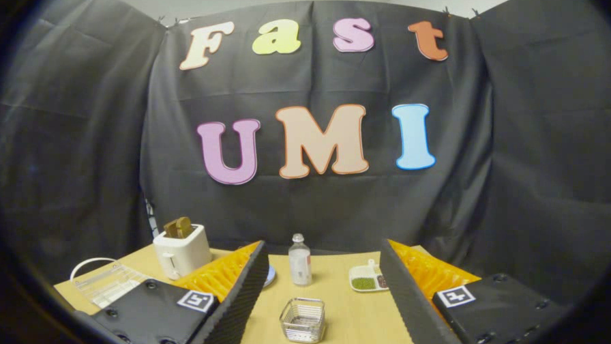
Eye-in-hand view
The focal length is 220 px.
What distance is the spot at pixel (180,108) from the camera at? approx. 92.9 cm
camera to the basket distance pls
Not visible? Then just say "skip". approx. 39.1 cm
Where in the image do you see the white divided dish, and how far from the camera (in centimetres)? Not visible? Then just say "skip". (366,278), 58.5 cm
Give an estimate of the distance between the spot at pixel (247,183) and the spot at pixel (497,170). approx. 110.2 cm
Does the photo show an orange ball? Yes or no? no
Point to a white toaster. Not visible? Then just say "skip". (183,249)
